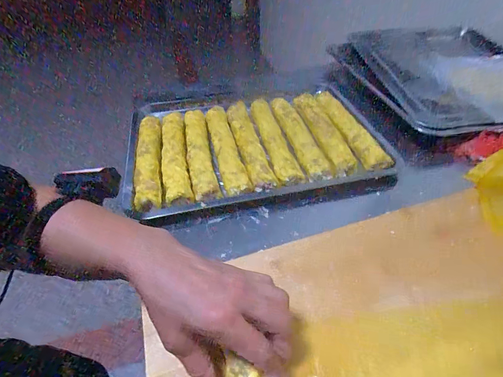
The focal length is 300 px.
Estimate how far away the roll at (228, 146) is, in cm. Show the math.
Edges: (209, 109), (240, 193)
True span: about 15.0 cm
Span in the image = sqrt((240 - 209)^2 + (193 - 109)^2) = 90 px
Distance from the camera = focal length * true span / span in the image = 300 * 15.0 / 90 = 50.0 cm
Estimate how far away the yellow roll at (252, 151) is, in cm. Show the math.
Edges: (232, 104), (268, 188)
True span: about 15.2 cm
Span in the image = sqrt((268 - 232)^2 + (188 - 104)^2) = 91 px
Distance from the camera = focal length * true span / span in the image = 300 * 15.2 / 91 = 50.1 cm
